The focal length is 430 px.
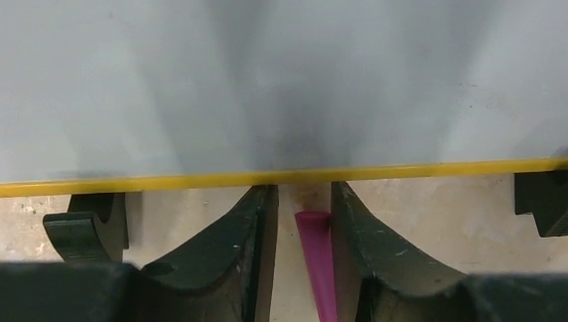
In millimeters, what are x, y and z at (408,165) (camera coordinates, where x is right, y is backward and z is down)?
(44, -149, 1)

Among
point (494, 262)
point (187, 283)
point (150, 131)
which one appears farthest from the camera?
point (494, 262)

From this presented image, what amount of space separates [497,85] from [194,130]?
0.327 feet

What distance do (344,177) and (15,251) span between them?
117 millimetres

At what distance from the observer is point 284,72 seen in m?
0.130

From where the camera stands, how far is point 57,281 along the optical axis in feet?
0.114

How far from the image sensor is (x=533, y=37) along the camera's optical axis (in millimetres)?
127

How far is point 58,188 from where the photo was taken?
14.2 centimetres

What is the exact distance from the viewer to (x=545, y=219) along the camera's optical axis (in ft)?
0.461

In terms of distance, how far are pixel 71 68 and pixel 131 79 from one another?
17mm

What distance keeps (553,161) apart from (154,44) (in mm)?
140

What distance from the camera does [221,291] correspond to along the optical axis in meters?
0.069

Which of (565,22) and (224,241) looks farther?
(565,22)

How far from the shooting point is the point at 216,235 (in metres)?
0.100

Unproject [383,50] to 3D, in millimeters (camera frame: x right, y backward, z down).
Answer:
(30, -127, -34)

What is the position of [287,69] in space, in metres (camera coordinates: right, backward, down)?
(0.001, -0.129, -0.028)

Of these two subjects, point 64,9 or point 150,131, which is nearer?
point 64,9

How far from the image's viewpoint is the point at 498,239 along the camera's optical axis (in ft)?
0.527

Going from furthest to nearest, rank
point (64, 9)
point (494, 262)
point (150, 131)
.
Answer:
point (494, 262) → point (150, 131) → point (64, 9)

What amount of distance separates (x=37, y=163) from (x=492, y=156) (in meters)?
0.153

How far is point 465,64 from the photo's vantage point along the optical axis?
13.1cm

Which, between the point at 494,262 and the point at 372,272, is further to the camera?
the point at 494,262

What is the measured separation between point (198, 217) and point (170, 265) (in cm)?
7.3
